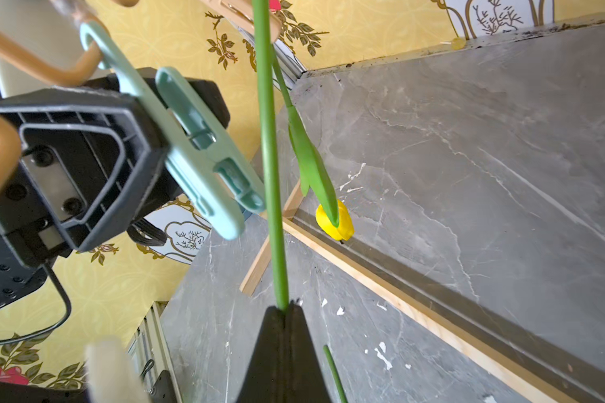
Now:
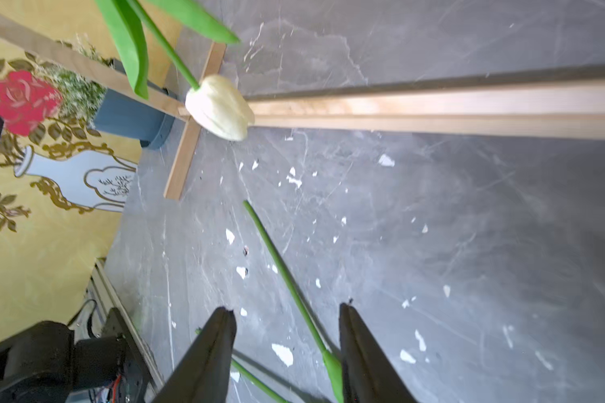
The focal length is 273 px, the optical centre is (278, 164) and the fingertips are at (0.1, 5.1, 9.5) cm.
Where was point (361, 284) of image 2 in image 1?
out of view
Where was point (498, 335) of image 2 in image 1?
out of view
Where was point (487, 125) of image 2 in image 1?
out of view
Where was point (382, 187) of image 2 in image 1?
out of view
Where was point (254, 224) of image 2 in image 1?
[332, 377]
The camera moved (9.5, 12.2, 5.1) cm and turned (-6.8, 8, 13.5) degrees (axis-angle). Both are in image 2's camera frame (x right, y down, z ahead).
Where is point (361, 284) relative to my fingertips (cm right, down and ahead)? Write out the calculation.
Match in image 1: out of view, so can't triangulate
Depth by eye ≈ 21.2 cm
Right of the camera ≈ 6.4 cm
Down from the camera ≈ 8.7 cm
From the fingertips = (right, down, depth) − fingertips = (6.4, 8.7, 21.2) − (0.1, 5.1, 9.5) = (6.3, 3.6, 11.7) cm
If I closed now, would that point be between the fingertips? no
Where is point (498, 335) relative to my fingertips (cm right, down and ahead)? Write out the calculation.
Match in image 1: out of view, so can't triangulate
Depth by eye ≈ 15.3 cm
Right of the camera ≈ 12.4 cm
Down from the camera ≈ 8.9 cm
From the fingertips = (right, down, depth) − fingertips = (12.4, 8.9, 15.3) − (0.1, 5.1, 9.5) = (12.3, 3.8, 5.8) cm
If I closed now, would that point be between the fingertips? no
